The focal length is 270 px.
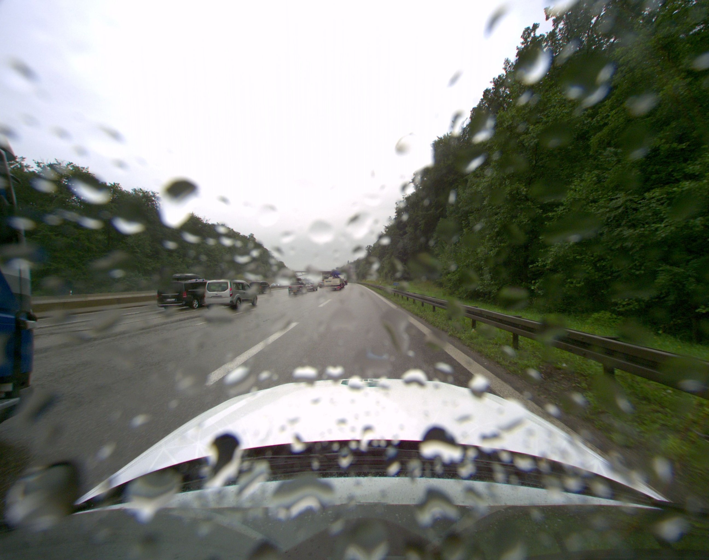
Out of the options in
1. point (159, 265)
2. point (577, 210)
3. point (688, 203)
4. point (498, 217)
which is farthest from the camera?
point (159, 265)

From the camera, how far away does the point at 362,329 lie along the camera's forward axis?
8.19m

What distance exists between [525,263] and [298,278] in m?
25.1

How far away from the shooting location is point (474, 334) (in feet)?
21.5

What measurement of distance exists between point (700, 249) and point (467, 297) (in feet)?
47.6

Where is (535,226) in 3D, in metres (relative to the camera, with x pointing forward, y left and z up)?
(14.16, -9.41, 2.72)

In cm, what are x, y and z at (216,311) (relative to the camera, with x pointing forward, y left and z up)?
(1503, 809, -182)

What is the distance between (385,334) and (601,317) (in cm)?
692

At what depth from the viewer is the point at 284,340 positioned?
680 cm

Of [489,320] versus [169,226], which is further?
[169,226]

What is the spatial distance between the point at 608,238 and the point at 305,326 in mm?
10067

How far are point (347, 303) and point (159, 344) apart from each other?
36.6 feet

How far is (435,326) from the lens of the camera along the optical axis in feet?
27.4

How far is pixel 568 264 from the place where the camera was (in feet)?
35.1

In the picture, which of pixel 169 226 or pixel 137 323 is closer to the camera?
pixel 137 323

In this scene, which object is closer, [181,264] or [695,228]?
[695,228]

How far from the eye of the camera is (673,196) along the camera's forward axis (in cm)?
701

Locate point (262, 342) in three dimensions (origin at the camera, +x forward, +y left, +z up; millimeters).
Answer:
(6613, 2426, -1567)

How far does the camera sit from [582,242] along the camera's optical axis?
10.5m

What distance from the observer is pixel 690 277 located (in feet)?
21.3

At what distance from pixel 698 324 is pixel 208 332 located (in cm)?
1500

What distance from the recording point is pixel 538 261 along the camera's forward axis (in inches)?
431

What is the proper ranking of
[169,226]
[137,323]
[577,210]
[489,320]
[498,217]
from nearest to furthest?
1. [489,320]
2. [577,210]
3. [137,323]
4. [498,217]
5. [169,226]
